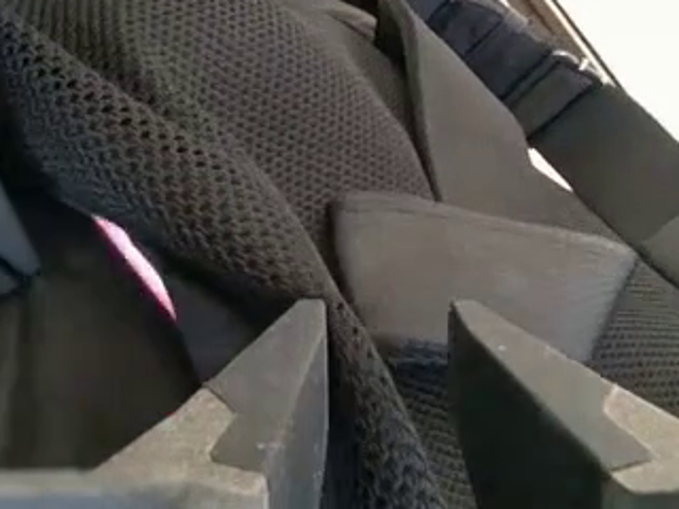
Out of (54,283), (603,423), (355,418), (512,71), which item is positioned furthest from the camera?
(512,71)

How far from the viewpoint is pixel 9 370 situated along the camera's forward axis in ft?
0.472

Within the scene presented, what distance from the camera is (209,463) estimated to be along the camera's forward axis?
0.059 metres

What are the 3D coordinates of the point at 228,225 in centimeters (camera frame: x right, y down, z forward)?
(-2.0, -0.5, 12.3)

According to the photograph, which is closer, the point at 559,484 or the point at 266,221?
the point at 559,484

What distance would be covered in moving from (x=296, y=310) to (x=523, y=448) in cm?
3.6

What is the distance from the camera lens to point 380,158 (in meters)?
0.182

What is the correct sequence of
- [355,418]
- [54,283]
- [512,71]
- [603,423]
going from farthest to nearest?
[512,71], [54,283], [355,418], [603,423]

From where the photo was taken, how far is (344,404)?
0.110m

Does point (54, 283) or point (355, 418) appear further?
point (54, 283)

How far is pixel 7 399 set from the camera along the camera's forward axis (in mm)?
141

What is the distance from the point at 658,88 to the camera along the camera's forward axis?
80.94 inches

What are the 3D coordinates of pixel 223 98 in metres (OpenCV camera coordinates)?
(-0.027, -0.037, 0.159)

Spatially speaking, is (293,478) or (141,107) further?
(141,107)

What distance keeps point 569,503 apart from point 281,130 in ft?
0.386

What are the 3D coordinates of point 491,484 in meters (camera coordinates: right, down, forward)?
(0.019, 0.029, 0.090)

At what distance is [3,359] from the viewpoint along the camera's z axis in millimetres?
145

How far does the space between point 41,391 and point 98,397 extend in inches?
0.47

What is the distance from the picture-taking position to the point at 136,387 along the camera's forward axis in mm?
145

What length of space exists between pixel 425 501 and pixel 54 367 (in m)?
0.085

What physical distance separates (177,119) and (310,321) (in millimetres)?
62

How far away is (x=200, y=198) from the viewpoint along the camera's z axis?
0.124 meters

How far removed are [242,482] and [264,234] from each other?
0.071 metres
